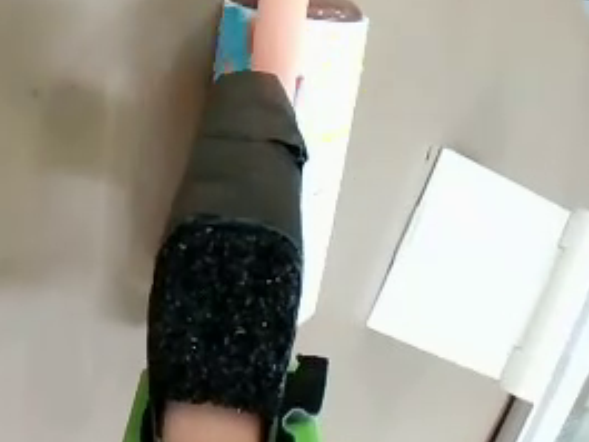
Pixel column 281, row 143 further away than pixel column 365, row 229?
no

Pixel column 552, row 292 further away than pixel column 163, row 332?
yes

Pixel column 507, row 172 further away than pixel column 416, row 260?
yes

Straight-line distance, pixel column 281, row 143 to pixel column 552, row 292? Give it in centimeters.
33.3 centimetres

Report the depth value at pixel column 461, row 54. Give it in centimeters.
40.2 centimetres

